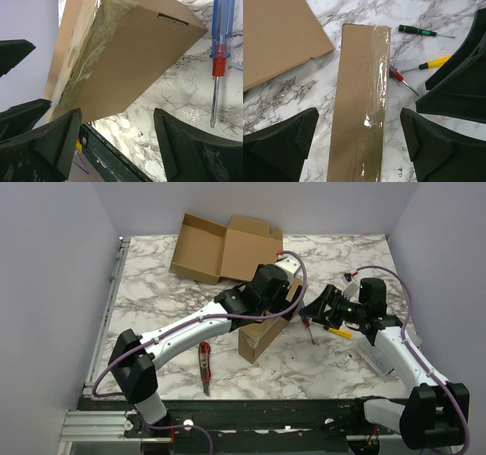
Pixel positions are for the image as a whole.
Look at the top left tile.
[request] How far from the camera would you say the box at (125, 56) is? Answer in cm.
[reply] Its depth is about 17.4cm.
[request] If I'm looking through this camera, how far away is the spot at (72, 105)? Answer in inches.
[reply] Approximately 8.5in.
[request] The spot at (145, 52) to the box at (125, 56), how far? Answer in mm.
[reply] Approximately 28mm.
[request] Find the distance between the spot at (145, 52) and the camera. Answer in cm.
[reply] Close to 18.5cm.
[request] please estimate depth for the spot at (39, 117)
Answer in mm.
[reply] The camera is 155mm from the spot at (39, 117).
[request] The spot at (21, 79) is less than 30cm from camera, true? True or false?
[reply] False.
